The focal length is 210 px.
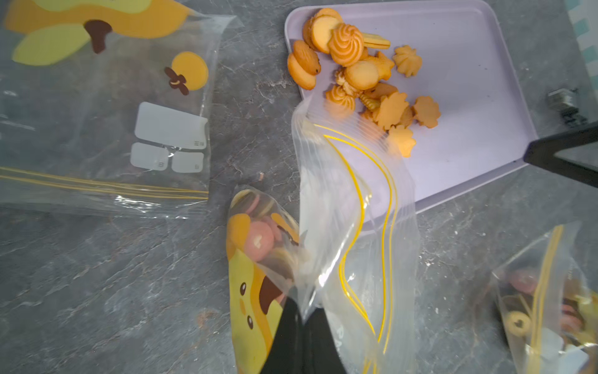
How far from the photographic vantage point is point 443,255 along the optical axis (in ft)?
0.925

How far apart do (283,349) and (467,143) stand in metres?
0.373

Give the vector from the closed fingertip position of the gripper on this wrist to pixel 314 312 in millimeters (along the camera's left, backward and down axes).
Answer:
(-5, 19, -6)

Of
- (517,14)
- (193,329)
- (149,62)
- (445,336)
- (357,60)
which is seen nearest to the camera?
(149,62)

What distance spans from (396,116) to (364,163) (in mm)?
64

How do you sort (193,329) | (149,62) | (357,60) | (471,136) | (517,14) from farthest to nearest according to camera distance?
1. (517,14)
2. (471,136)
3. (357,60)
4. (193,329)
5. (149,62)

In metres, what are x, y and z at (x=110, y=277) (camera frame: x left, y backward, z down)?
(0.169, -0.184, 0.080)

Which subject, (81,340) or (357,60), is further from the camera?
(357,60)

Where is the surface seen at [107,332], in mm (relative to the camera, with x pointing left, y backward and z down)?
(167, -179, 121)

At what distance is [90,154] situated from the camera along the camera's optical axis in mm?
188

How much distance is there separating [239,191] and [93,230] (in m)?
0.128

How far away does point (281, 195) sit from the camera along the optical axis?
23.4cm

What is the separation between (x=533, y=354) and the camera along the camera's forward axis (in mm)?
211

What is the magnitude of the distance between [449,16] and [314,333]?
46.7 cm

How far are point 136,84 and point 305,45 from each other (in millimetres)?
175

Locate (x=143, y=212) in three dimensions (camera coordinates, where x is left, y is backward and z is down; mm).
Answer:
(147, -194, 27)

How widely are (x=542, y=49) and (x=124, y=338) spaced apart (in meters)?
0.762

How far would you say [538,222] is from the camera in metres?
0.340

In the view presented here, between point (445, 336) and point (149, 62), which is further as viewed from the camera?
point (445, 336)

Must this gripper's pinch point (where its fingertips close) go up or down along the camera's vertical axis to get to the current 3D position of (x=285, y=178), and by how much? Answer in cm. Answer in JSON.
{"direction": "up", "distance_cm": 5.4}

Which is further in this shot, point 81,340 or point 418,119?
point 418,119

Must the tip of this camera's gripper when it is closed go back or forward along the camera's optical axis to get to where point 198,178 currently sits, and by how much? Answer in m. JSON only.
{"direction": "forward", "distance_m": 0.108}

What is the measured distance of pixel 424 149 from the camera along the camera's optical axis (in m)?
0.292

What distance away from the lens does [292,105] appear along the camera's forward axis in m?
0.251

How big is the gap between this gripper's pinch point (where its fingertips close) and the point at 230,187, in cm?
15.2

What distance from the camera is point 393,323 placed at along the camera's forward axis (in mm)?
249

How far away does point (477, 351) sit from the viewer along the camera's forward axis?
277 mm
